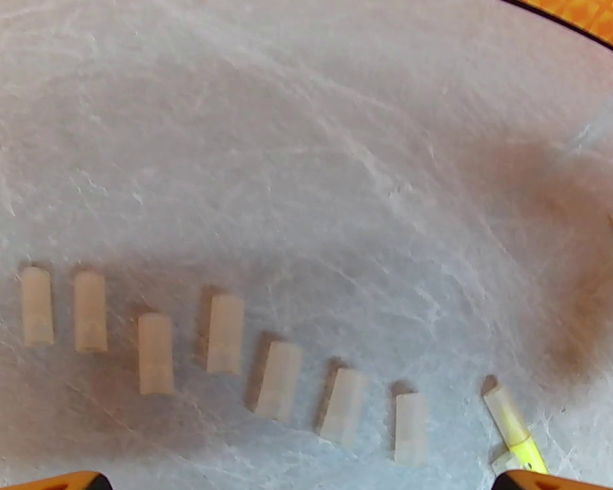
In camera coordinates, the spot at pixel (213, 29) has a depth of 295 millimeters.
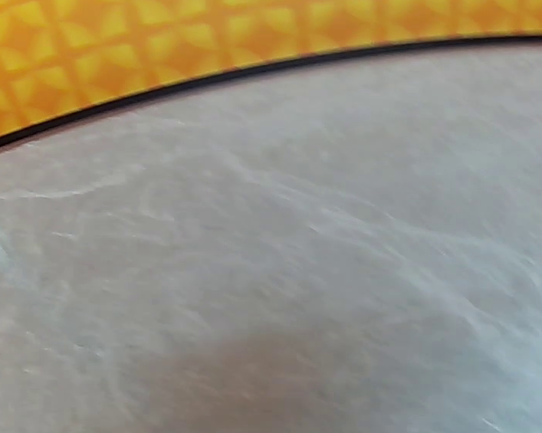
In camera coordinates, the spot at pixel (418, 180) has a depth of 358 millimeters.
